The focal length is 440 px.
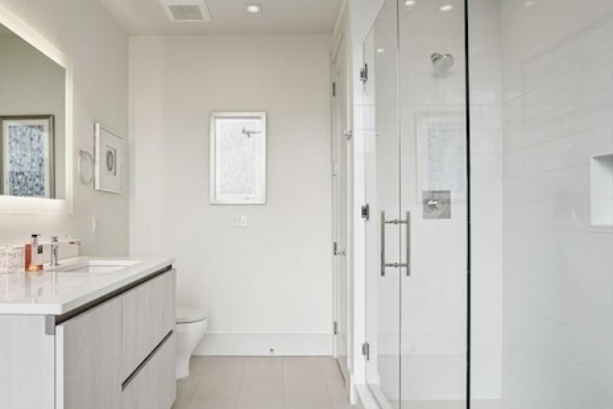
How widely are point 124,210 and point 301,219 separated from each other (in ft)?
4.49

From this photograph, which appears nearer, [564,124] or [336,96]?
[564,124]

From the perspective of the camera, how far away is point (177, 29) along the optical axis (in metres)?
3.37

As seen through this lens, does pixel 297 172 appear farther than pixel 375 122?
Yes

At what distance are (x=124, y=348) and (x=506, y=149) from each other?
77.4 inches

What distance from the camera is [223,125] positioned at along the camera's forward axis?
3.49 metres

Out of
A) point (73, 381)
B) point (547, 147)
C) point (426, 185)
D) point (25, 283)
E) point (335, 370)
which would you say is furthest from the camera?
point (335, 370)

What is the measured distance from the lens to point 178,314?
2812 mm

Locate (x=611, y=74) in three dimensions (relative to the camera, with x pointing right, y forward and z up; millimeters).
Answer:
(1137, 1783, 485)

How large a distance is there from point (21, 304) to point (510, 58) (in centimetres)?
231

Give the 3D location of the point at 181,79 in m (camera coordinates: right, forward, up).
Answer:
(-1.00, 3.48, 0.98)

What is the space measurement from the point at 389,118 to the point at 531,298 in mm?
1094

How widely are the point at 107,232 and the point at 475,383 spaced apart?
2.40 m

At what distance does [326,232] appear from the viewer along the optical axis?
3.49 metres

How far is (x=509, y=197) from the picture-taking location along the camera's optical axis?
88.3 inches

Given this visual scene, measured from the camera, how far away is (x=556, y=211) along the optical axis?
2083mm

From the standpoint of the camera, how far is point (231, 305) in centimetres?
344

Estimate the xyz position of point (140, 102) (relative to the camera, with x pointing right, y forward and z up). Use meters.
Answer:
(-1.32, 3.46, 0.81)

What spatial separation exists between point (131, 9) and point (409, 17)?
2.04 metres

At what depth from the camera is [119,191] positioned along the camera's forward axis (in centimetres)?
315

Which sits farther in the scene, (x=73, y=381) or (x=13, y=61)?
(x=13, y=61)

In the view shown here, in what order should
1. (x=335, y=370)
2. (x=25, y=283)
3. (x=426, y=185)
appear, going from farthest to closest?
(x=335, y=370) > (x=426, y=185) > (x=25, y=283)

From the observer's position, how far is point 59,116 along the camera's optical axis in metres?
2.24
